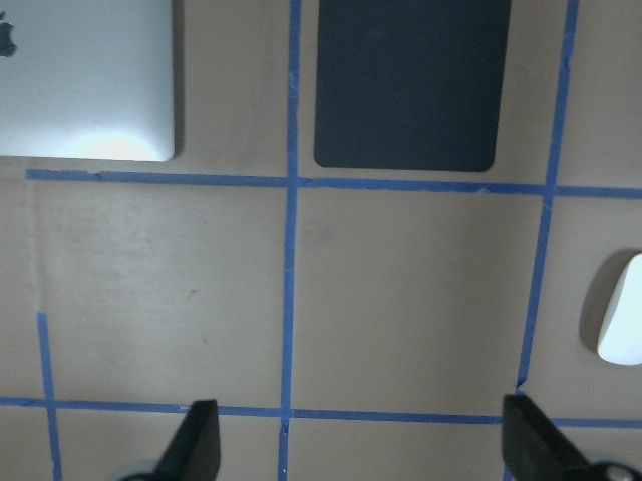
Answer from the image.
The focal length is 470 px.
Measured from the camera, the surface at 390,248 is 0.45 meters away.
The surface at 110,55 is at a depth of 0.41 meters.
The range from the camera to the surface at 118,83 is 0.41 meters.
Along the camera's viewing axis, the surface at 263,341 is 0.47 meters out.
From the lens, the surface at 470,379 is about 0.48 meters away.
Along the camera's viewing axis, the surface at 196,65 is 0.41 meters out.
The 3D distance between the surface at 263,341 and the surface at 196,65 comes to 0.27 meters.
